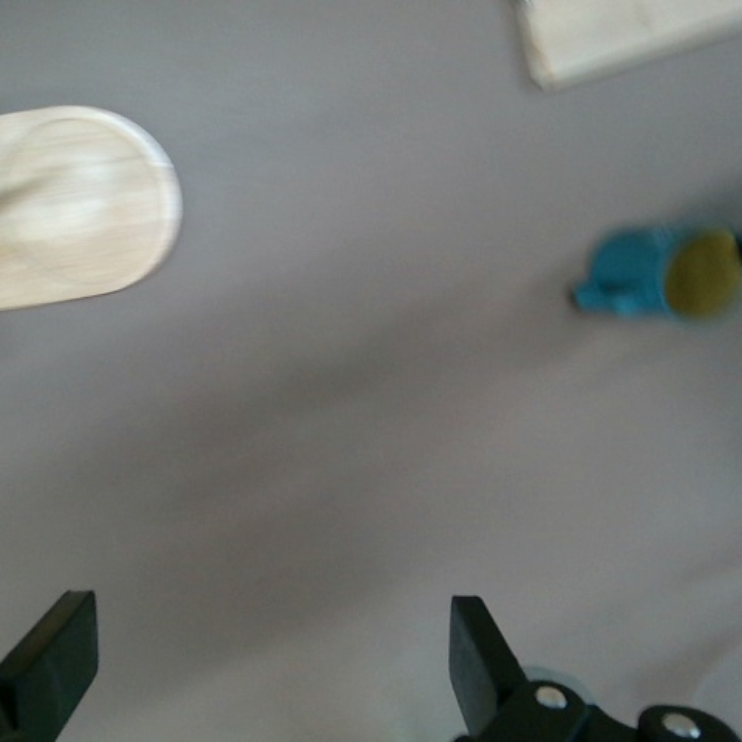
1. In the tool frame, what's the up/down move from the current aim to the cup at (663, 274)? (in cm)
Up: 11.6 centimetres
2. Does the cup at (663, 274) lie left or right of the jaws?
Right
3. How far must the jaws travel forward to reach the level of the cup at (663, 274)? (in cm)
Roughly 31.1 centimetres
